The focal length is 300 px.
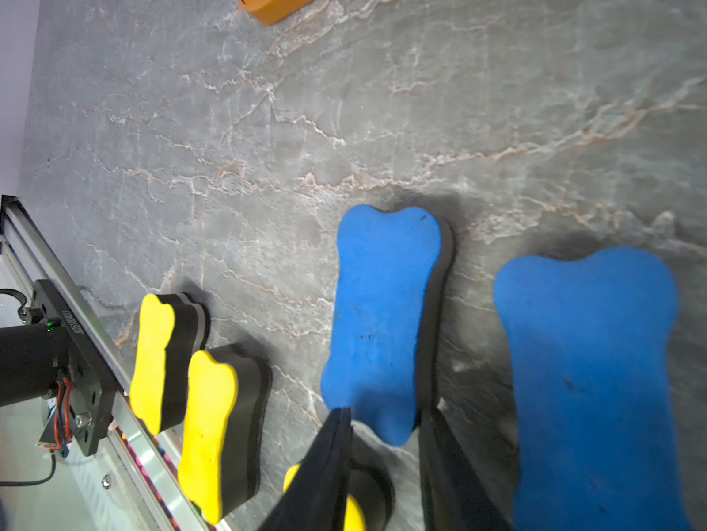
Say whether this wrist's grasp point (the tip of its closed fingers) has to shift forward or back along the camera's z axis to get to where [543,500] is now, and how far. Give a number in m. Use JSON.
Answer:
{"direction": "back", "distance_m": 0.030}

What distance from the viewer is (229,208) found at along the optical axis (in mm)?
174

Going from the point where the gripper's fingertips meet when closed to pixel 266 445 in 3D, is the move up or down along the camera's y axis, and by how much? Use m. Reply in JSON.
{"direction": "down", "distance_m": 0.036}

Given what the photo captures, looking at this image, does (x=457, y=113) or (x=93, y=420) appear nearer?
(x=457, y=113)

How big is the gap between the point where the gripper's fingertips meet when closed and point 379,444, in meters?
0.028

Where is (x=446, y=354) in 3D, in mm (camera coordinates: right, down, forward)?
(33, 29, 102)

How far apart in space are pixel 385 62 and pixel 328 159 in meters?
0.043

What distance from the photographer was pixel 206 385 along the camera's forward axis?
150 mm

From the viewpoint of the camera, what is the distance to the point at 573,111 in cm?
8.0

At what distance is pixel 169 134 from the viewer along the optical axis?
0.697ft

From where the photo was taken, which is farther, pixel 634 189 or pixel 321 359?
pixel 321 359

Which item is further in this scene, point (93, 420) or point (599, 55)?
point (93, 420)

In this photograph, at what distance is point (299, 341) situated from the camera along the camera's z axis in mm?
143

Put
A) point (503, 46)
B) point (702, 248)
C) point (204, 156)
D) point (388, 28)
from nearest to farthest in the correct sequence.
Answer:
point (702, 248) < point (503, 46) < point (388, 28) < point (204, 156)

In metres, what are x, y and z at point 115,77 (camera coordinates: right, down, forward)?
(-0.196, -0.146, 0.264)

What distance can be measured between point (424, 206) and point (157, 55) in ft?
0.771

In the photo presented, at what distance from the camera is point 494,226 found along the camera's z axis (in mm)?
93

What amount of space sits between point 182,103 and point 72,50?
0.765ft

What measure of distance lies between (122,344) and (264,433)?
0.167m

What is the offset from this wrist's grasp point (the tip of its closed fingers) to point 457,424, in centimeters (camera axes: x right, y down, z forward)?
(2.6, 0.2, 0.4)

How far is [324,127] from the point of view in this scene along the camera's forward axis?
13.4 centimetres

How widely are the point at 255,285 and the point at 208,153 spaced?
0.084m

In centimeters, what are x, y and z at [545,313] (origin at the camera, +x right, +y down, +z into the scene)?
(4.6, 1.0, 6.7)

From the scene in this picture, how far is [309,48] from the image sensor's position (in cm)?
13.9

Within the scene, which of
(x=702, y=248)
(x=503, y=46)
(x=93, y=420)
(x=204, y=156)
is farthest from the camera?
(x=93, y=420)

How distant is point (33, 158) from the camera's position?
40.0 cm

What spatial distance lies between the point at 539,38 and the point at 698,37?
0.122 feet
